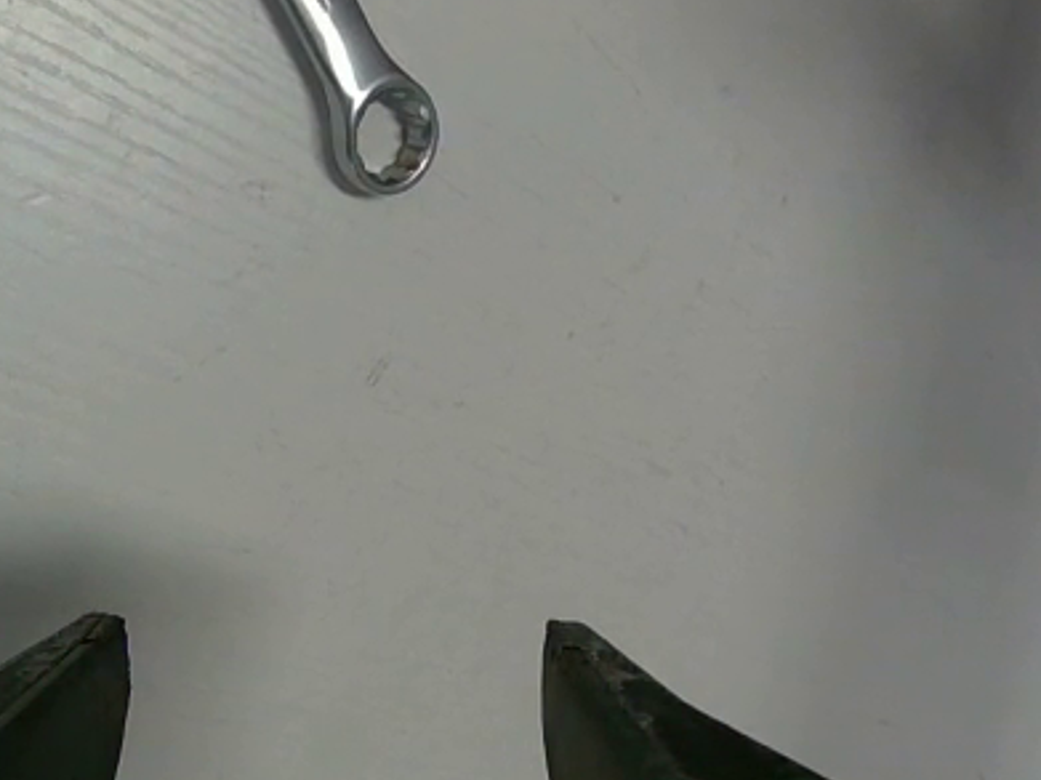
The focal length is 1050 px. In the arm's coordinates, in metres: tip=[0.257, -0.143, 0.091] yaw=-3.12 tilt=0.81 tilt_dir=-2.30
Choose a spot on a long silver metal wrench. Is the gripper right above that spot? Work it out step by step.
Long silver metal wrench: pixel (363, 78)
Where the gripper would land: (115, 501)
Error right in the picture ≈ 0.052 m
Error up in the picture ≈ 0.081 m
Picture right, in the arm's axes = (cos(yaw), sin(yaw)) = (cos(-3.12), sin(-3.12)) = (-1.000, -0.022)
Picture up, in the arm's axes = (-sin(yaw), cos(yaw)) = (0.022, -1.000)
Move = error right * picture right + error up * picture up = 0.052 * (-1.000, -0.022) + 0.081 * (0.022, -1.000) = (-0.050, -0.082) m
Target = tip + move = (0.257, -0.143) + (-0.050, -0.082) = (0.207, -0.225) m
Length of the move = sqrt((-0.050)^2 + (-0.082)^2) = 0.096 m
Lined up (within 0.02 m)? 0.096 >= 0.02, so no
